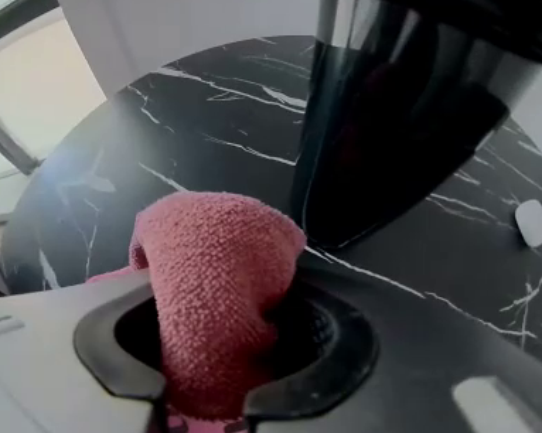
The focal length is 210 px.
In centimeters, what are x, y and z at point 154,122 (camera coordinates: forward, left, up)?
(21.7, 14.1, 11.1)

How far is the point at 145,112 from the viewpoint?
0.733ft

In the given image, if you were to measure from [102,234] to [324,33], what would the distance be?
0.713 feet

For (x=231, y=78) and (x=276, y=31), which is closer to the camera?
(x=231, y=78)

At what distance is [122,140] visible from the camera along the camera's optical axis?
20.4 cm

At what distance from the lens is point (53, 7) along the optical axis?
26.9 centimetres

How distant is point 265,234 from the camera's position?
7.3cm

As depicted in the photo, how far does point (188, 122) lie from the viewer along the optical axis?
21.9cm

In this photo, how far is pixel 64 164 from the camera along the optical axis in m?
0.18

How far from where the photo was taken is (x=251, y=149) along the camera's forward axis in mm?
207

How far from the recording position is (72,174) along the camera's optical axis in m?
0.18

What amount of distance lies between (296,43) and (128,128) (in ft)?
1.09

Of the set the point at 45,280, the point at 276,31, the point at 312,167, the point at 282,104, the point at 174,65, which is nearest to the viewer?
the point at 312,167

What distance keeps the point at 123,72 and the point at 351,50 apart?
2.151 ft

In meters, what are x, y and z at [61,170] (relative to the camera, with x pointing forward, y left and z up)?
(0.181, 0.252, 0.040)

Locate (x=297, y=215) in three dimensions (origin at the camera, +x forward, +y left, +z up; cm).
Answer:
(16.2, -2.0, 0.0)

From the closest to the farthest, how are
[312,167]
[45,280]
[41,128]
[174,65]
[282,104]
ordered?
[312,167], [45,280], [282,104], [174,65], [41,128]

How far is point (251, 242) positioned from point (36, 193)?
0.29 metres

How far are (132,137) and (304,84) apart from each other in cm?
24.0

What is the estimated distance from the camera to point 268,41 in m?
0.31

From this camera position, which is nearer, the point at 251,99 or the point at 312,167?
the point at 312,167

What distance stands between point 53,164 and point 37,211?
0.07 meters

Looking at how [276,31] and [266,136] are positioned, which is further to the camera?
[276,31]
